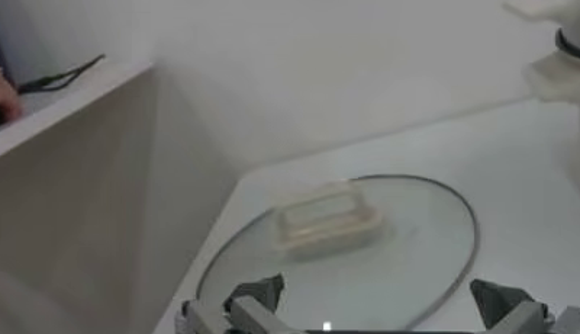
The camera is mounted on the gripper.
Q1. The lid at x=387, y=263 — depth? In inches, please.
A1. 16.5 inches

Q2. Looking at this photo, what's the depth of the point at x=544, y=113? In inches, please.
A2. 22.3 inches

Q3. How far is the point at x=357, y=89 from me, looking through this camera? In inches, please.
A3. 26.6 inches

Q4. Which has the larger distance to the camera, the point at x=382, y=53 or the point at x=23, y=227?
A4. the point at x=23, y=227

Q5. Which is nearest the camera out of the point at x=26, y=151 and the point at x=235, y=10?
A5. the point at x=235, y=10

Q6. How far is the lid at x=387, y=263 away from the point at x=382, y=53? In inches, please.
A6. 13.3 inches

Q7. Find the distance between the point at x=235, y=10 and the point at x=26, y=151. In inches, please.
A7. 16.7 inches

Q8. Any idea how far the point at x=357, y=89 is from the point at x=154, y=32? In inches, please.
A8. 11.7 inches

